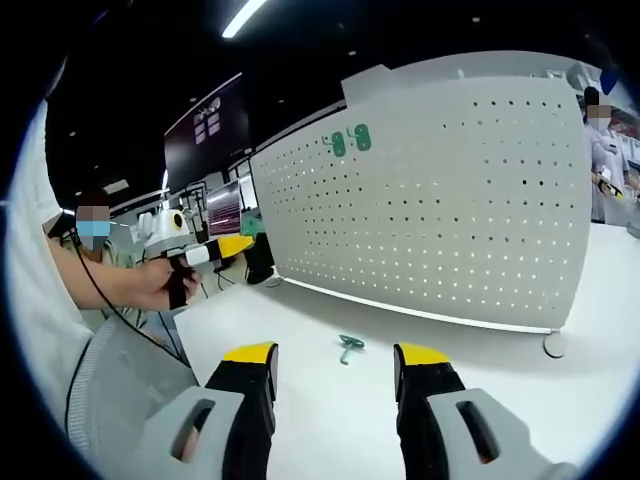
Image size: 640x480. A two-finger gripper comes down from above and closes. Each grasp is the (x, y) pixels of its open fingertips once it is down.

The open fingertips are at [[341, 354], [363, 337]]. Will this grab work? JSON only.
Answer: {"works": true}

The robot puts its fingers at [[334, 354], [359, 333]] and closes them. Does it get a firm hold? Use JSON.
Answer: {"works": true}

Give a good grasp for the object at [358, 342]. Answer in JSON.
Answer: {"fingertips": [[351, 333], [355, 356]]}

